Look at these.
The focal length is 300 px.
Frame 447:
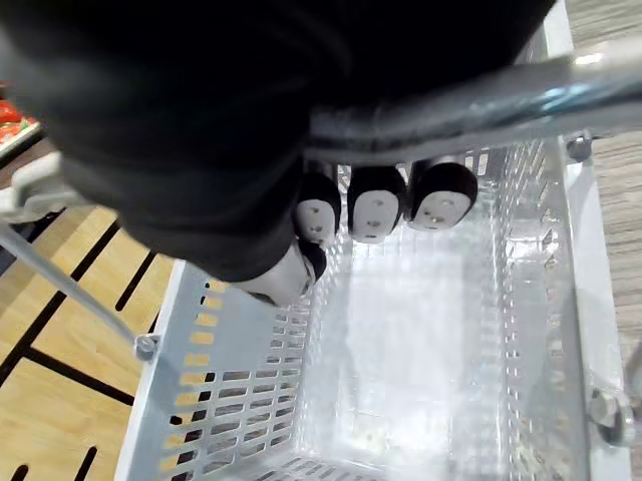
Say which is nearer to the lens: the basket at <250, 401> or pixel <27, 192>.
pixel <27, 192>
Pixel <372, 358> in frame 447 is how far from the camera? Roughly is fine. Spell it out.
thirty-four centimetres
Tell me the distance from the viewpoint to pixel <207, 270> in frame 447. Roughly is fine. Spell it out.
eight centimetres
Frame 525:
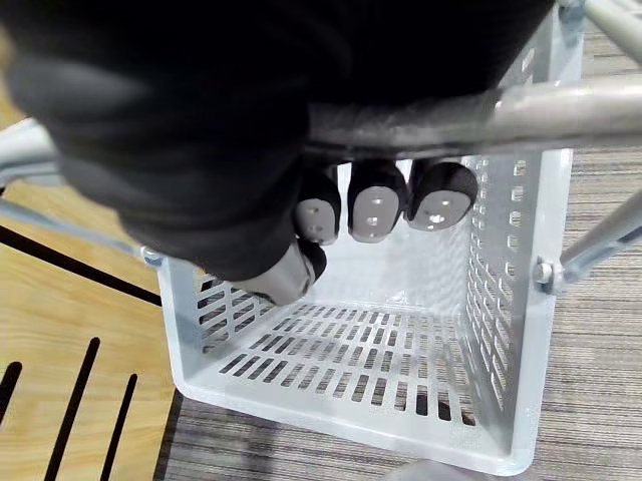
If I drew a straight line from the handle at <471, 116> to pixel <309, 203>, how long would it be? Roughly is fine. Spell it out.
five centimetres
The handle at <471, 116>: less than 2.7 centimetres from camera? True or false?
false
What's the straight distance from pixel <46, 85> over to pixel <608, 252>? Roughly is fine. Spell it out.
seventeen centimetres
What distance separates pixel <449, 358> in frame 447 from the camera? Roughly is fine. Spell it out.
thirty-one centimetres
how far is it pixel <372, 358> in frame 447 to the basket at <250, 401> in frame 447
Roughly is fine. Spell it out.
fourteen centimetres
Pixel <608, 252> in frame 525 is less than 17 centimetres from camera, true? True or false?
true
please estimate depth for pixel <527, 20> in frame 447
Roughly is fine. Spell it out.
five centimetres
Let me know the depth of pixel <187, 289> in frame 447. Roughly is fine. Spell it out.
twenty-two centimetres
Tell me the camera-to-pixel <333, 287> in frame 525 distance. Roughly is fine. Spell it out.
forty-one centimetres
